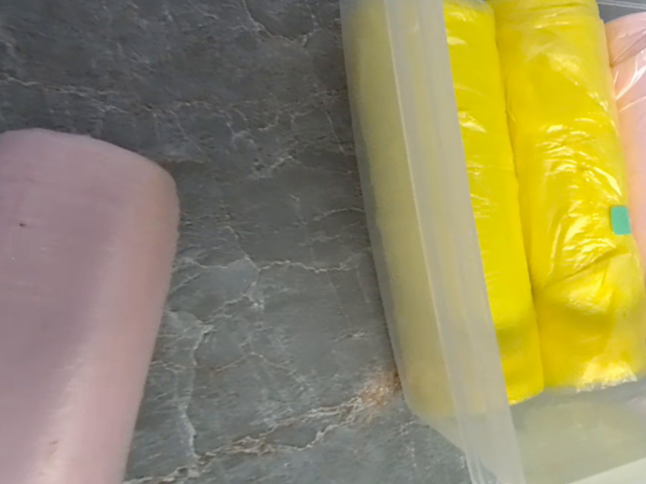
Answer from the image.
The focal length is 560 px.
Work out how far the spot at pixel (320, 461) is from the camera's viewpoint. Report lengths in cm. 21.0 centimetres
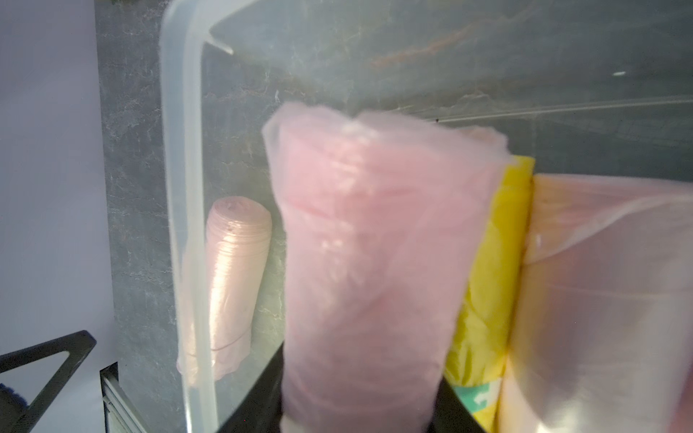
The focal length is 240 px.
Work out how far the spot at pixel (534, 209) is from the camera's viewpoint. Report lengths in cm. 8.2 centimetres
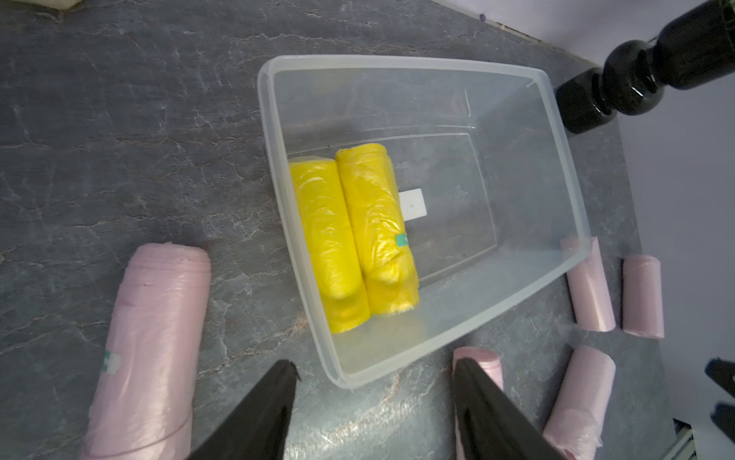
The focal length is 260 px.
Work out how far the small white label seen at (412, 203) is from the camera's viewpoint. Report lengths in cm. 29.3 centimetres
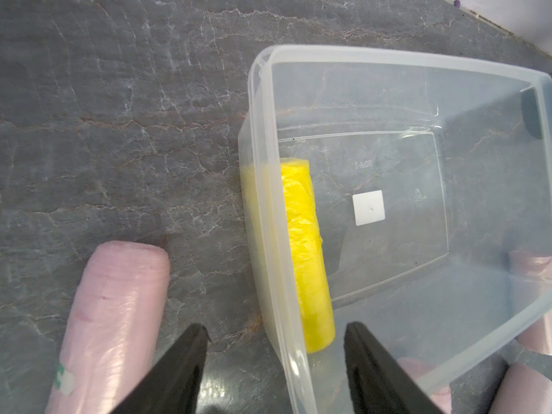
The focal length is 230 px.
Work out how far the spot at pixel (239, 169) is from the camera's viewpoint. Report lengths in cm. 19.8 centimetres
